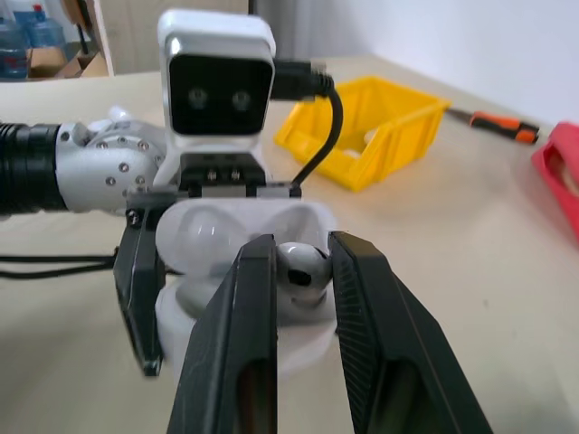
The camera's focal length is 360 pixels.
1. Please report the distance between the lens and the white case at column 204, row 237.
Approximately 10.7 centimeters
2. The earbud at column 302, row 268 to the white case at column 204, row 237, how far?
Approximately 3.2 centimeters
3. Which of these two is further from the camera: the earbud at column 302, row 268, the spot at column 61, row 180?
The spot at column 61, row 180
4. Report the depth value at the spot at column 146, row 128.
Approximately 22.2 centimeters
5. Say the depth of the spot at column 403, row 151.
Approximately 39.5 centimeters
6. i need the depth for the spot at column 412, row 319
Approximately 6.4 centimeters
7. Distance from the spot at column 403, row 151 to the spot at column 61, row 180?
Approximately 32.5 centimeters
8. If I'm looking through this camera, how far away is the spot at column 126, row 25?
Approximately 80.0 centimeters
